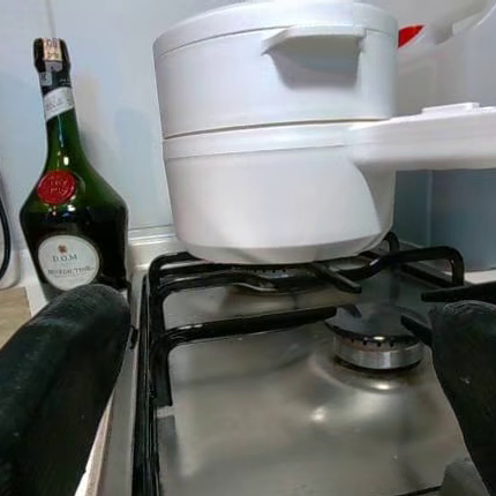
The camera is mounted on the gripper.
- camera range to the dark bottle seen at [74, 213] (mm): 424
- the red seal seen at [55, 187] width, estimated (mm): 35
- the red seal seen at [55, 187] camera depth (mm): 426
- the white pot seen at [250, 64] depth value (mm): 297
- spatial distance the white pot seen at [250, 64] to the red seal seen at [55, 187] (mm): 223
